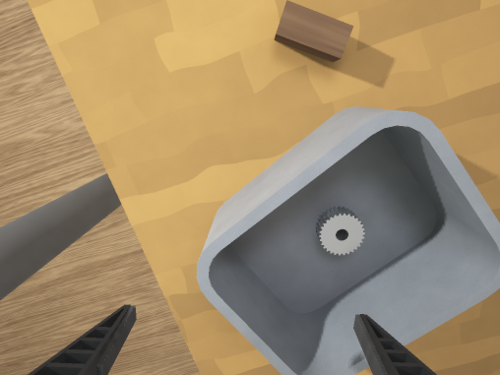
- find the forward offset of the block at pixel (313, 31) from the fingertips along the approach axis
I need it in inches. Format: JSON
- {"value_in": 4.8}
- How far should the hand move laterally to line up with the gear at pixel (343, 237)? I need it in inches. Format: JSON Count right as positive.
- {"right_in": 2.9}
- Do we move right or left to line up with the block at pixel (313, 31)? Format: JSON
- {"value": "right"}
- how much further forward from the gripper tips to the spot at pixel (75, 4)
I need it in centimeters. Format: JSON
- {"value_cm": 15.1}
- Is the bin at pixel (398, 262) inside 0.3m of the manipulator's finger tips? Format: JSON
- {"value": true}
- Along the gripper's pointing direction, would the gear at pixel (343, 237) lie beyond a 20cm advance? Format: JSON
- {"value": false}
